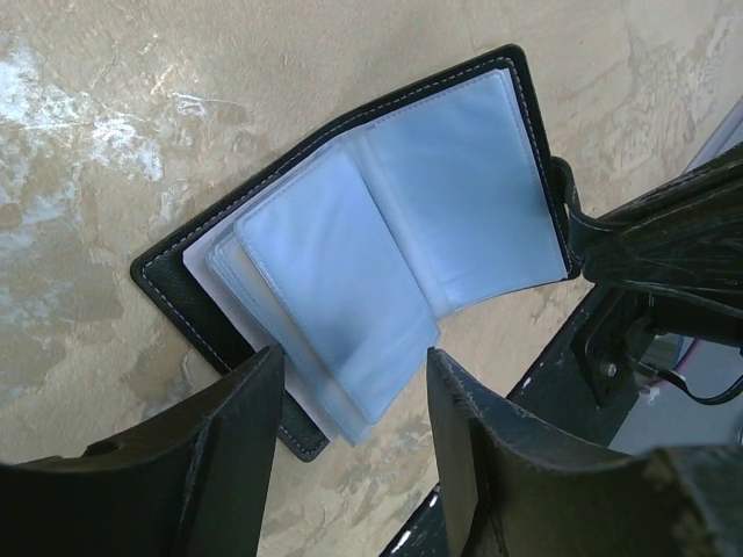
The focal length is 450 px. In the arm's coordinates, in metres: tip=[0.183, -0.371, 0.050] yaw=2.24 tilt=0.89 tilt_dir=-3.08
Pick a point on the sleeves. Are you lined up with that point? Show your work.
Sleeves: pixel (395, 221)
Spot straight below the gripper: (331, 346)
Error right in the image: about 0.028 m
Error up in the image: about 0.044 m
Image right, in the arm's axes = (cos(yaw), sin(yaw)) = (cos(2.24), sin(2.24)) = (-0.620, 0.784)
Image up, in the arm's axes = (-sin(yaw), cos(yaw)) = (-0.784, -0.620)
Move = error right * image right + error up * image up = 0.028 * (-0.620, 0.784) + 0.044 * (-0.784, -0.620) = (-0.052, -0.005) m
Target = tip + move = (0.183, -0.371) + (-0.052, -0.005) = (0.131, -0.376) m
Length of the move = sqrt((-0.052)^2 + (-0.005)^2) = 0.052 m
Lined up (within 0.02 m)? 0.052 >= 0.02, so no
